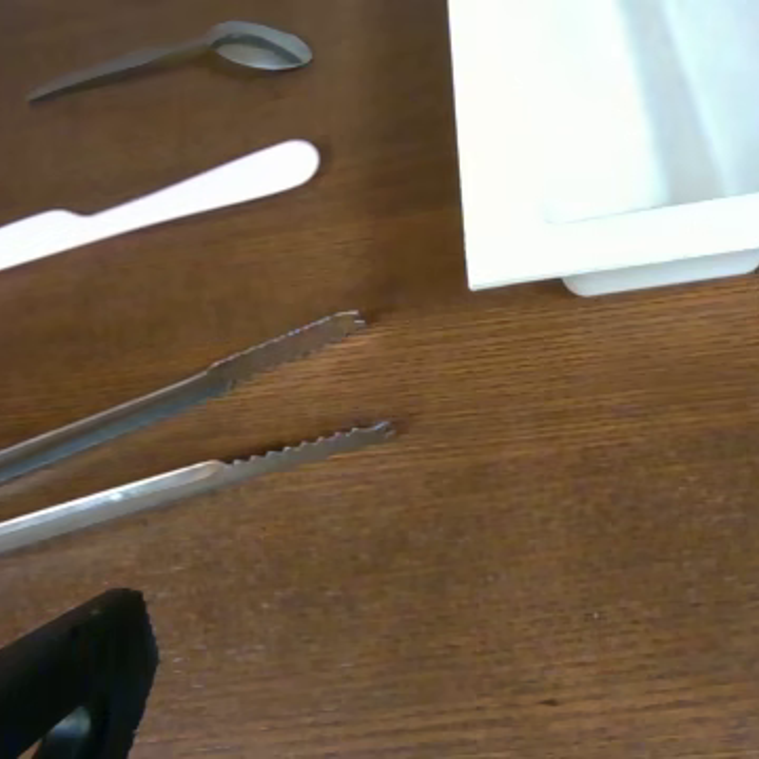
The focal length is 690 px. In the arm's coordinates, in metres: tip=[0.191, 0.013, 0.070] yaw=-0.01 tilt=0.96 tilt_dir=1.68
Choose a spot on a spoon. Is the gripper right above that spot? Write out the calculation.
Spoon: at (262, 49)
Where the gripper would land: (529, 675)
Error right in the picture ≈ -0.106 m
Error up in the picture ≈ 0.244 m
Picture right, in the arm's axes = (cos(yaw), sin(yaw)) = (cos(-0.01), sin(-0.01)) = (1.000, -0.010)
Picture up, in the arm's axes = (-sin(yaw), cos(yaw)) = (0.010, 1.000)
Move = error right * picture right + error up * picture up = -0.106 * (1.000, -0.010) + 0.244 * (0.010, 1.000) = (-0.104, 0.245) m
New position = tip + move = (0.191, 0.013) + (-0.104, 0.245) = (0.087, 0.258) m
Distance to move = sqrt((-0.104)^2 + 0.245^2) = 0.266 m
Lined up (within 0.02 m)? 0.266 >= 0.02, so no
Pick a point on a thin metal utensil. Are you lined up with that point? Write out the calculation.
Thin metal utensil: at (207, 475)
Where the gripper would land: (529, 675)
Error right in the picture ≈ -0.094 m
Error up in the picture ≈ 0.055 m
Picture right, in the arm's axes = (cos(yaw), sin(yaw)) = (cos(-0.01), sin(-0.01)) = (1.000, -0.010)
Picture up, in the arm's axes = (-sin(yaw), cos(yaw)) = (0.010, 1.000)
Move = error right * picture right + error up * picture up = -0.094 * (1.000, -0.010) + 0.055 * (0.010, 1.000) = (-0.093, 0.056) m
New position = tip + move = (0.191, 0.013) + (-0.093, 0.056) = (0.098, 0.069) m
Distance to move = sqrt((-0.093)^2 + 0.056^2) = 0.109 m
Lined up (within 0.02 m)? 0.109 >= 0.02, so no
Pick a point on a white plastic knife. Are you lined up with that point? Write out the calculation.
White plastic knife: at (268, 171)
Where the gripper would land: (529, 675)
Error right in the picture ≈ -0.093 m
Error up in the picture ≈ 0.174 m
Picture right, in the arm's axes = (cos(yaw), sin(yaw)) = (cos(-0.01), sin(-0.01)) = (1.000, -0.010)
Picture up, in the arm's axes = (-sin(yaw), cos(yaw)) = (0.010, 1.000)
Move = error right * picture right + error up * picture up = -0.093 * (1.000, -0.010) + 0.174 * (0.010, 1.000) = (-0.091, 0.175) m
New position = tip + move = (0.191, 0.013) + (-0.091, 0.175) = (0.100, 0.188) m
Distance to move = sqrt((-0.091)^2 + 0.175^2) = 0.197 m
Lined up (within 0.02 m)? 0.197 >= 0.02, so no
